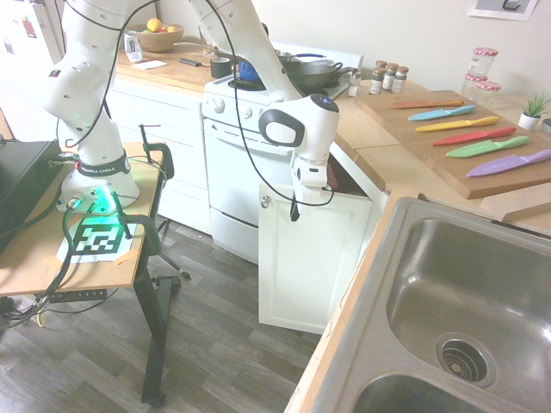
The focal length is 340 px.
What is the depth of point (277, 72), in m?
0.796
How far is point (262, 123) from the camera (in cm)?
75.5
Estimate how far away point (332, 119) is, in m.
0.728
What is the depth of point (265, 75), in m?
0.802
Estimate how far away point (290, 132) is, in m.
0.739
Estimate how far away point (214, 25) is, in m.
0.645
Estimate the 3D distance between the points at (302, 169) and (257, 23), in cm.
31.4
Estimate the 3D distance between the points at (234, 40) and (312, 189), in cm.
35.3
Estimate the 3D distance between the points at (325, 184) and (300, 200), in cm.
6.6
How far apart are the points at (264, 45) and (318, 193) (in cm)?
34.7
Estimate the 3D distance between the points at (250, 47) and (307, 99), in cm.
15.8
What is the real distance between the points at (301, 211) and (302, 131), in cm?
18.8
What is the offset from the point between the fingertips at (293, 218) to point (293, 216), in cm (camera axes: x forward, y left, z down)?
-2.0, 0.1, -0.5
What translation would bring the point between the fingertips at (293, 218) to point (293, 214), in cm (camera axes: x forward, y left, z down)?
-2.6, 0.1, -1.0
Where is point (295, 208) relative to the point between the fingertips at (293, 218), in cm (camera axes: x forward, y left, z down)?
-4.5, -0.5, -2.7
